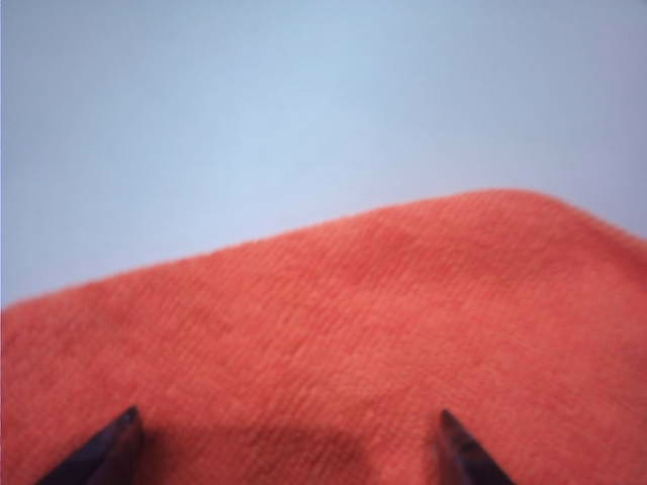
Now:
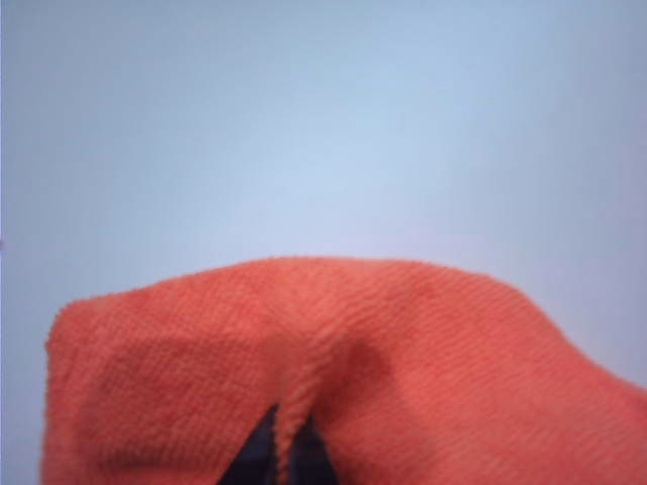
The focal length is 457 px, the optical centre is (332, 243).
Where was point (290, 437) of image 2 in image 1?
moved
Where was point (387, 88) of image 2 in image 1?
out of view
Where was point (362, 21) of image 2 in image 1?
out of view
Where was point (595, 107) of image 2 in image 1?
[127, 37]
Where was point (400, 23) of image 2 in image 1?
out of view
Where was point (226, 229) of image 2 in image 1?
out of view
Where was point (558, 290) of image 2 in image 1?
[57, 218]
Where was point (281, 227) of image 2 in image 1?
out of view
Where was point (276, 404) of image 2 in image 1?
moved
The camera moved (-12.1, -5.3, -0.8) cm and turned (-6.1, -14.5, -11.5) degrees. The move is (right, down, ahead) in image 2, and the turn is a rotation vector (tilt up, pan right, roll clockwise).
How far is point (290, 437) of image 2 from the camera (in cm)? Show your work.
Match in image 1: it moved, so can't triangulate
Depth by eye ≈ 9.7 cm
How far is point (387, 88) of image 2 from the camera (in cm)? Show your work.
Match in image 1: out of view, so can't triangulate
Depth by eye ≈ 20.6 cm
